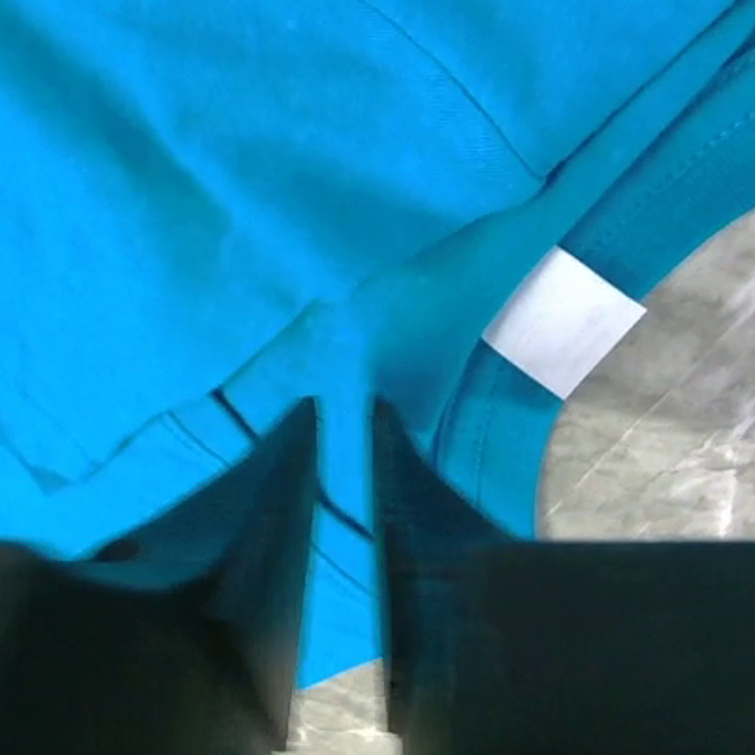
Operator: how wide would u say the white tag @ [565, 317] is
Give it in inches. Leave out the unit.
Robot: 0.9
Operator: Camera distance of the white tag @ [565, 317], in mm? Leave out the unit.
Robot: 144
